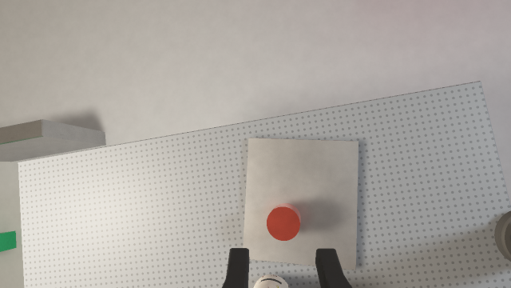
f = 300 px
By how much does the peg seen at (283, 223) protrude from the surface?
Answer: 58 millimetres
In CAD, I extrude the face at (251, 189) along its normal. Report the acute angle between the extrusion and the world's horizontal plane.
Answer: 90°
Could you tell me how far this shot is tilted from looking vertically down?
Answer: 11°
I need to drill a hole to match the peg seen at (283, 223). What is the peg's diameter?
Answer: 52 millimetres
